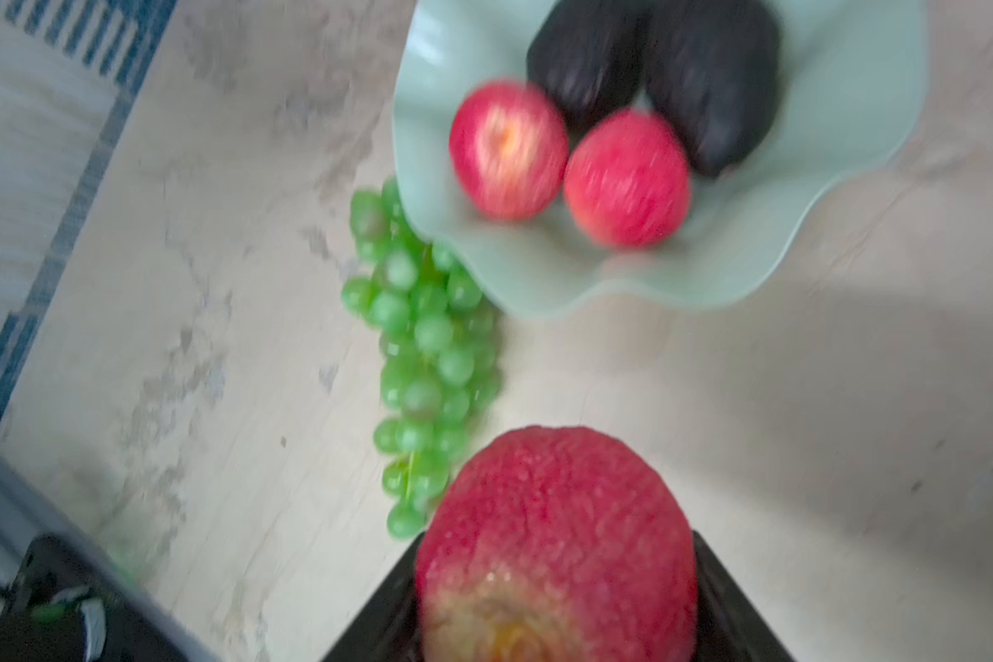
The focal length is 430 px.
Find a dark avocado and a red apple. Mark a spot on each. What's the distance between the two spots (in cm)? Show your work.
Dark avocado: pixel (712, 51), depth: about 17.7 cm
Red apple: pixel (507, 127), depth: about 18.4 cm
Offset across the image: about 9.1 cm
Depth offset = 18.4 - 17.7 = 0.7 cm
Distance = sqrt(offset across the image^2 + depth offset^2) = sqrt(9.1^2 + 0.7^2) = 9.1 cm
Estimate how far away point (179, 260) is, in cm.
36.0
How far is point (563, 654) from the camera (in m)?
0.064
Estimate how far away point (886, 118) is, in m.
0.150
